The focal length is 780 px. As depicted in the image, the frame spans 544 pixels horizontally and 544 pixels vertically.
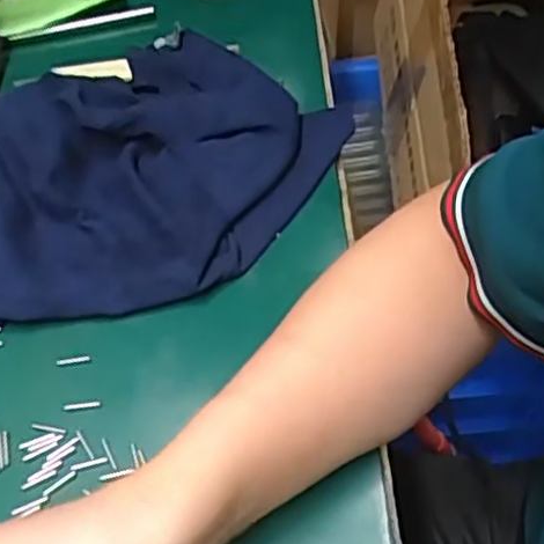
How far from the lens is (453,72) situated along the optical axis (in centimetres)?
56.9

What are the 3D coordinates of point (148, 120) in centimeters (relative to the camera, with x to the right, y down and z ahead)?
(-7.1, -8.6, 44.5)

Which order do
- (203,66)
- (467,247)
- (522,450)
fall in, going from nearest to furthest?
(467,247) → (203,66) → (522,450)

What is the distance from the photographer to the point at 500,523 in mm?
486

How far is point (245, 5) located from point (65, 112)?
0.17 meters

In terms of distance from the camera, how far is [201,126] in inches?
17.45

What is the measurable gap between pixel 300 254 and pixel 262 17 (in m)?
0.20

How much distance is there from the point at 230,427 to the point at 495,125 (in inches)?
22.63

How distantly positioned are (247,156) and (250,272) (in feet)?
0.23

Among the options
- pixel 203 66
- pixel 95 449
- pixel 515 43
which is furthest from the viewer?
pixel 515 43

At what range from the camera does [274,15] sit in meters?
0.55

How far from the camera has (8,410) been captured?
1.242 feet

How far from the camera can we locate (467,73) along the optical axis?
0.77 metres

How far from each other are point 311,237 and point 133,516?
20.5 centimetres

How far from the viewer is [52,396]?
382mm

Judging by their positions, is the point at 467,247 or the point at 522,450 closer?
the point at 467,247

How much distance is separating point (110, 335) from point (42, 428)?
2.26 inches

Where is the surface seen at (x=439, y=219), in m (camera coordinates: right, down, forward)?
(0.076, -0.024, 0.354)

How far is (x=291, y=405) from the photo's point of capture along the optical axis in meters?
0.31

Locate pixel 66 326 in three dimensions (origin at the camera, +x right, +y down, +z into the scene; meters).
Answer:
(-0.107, 0.029, 0.402)

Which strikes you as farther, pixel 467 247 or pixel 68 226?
pixel 68 226

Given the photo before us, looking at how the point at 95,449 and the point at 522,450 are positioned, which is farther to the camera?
the point at 522,450

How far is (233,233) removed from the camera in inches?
16.74
